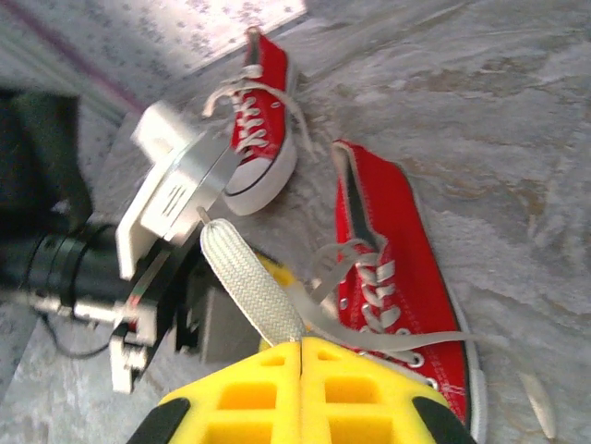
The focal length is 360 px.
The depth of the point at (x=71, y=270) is 18.9 centimetres.
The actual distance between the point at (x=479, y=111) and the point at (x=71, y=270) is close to 32.4 centimetres.
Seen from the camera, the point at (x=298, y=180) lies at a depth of 39.5 centimetres.
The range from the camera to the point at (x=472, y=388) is 20.4 centimetres.
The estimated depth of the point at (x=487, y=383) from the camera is 22.3 centimetres.
